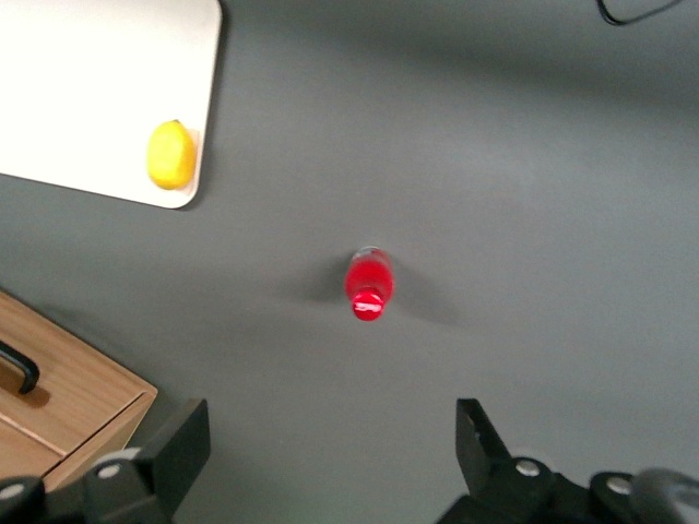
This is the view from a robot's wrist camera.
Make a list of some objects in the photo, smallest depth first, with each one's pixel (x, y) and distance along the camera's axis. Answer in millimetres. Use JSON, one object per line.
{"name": "red bottle", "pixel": [369, 281], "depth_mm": 406}
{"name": "wooden drawer box", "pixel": [83, 406], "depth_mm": 490}
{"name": "yellow lemon", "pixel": [172, 151], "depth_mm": 491}
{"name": "white tray", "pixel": [85, 84], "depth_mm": 523}

